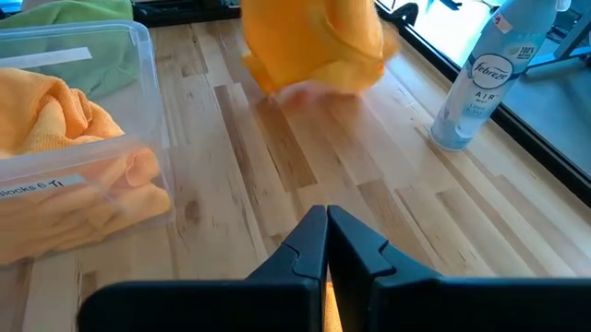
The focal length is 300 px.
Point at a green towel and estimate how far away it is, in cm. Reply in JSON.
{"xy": [99, 74], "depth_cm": 32.4}
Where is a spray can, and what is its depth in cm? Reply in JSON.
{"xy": [520, 23], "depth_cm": 29.5}
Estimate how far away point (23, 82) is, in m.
0.265
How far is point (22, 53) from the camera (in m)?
0.291
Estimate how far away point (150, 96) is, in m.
0.242
